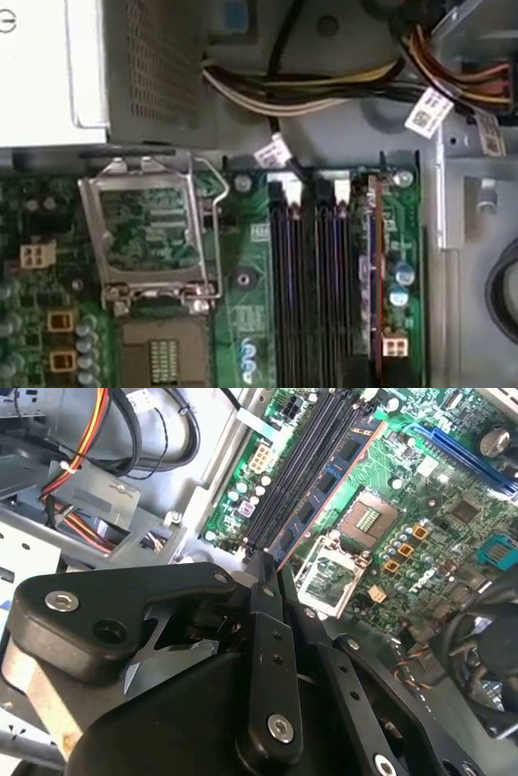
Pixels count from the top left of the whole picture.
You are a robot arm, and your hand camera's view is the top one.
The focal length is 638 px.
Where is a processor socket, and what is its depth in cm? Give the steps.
Location: (158, 364)
Edges: (120, 365), (211, 360)
Apparent size = sqrt((211 - 120)^2 + (365 - 360)^2) = 91 px
True size ≈ 4.2 cm
Distance from the camera = focal length * true size / apparent size = 638 * 4.2 / 91 = 29.4 cm
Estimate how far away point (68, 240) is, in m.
0.285
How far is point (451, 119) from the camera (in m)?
0.291
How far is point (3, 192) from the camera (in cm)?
28.3
